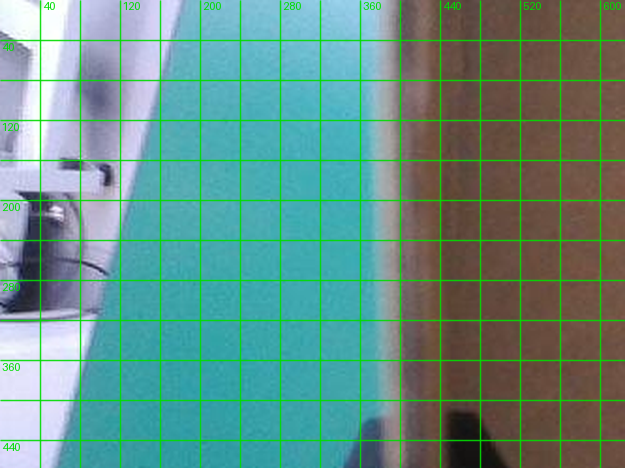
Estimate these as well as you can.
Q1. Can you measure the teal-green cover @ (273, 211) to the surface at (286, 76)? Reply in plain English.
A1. Measured in 3D, the distance from the teal-green cover @ (273, 211) to the surface at (286, 76) is 7.3 centimetres.

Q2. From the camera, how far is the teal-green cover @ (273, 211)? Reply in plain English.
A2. The scene depth at the teal-green cover @ (273, 211) is 51.0 centimetres.

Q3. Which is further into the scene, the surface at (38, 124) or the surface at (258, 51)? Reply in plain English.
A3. From the camera's viewpoint, the farther of the surface at (38, 124) and the surface at (258, 51) is the surface at (38, 124).

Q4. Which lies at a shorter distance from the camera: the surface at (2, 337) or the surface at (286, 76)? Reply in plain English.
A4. The surface at (2, 337) and the surface at (286, 76) differ in depth, and the closer of them is the surface at (286, 76).

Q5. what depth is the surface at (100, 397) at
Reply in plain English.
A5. From the lens, the surface at (100, 397) is about 63.3 centimetres away.

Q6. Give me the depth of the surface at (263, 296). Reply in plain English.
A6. From where the picture was taken, the surface at (263, 296) is about 51.6 centimetres away.

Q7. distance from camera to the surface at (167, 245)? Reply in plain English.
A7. From where the picture was taken, the surface at (167, 245) is about 57.9 centimetres away.

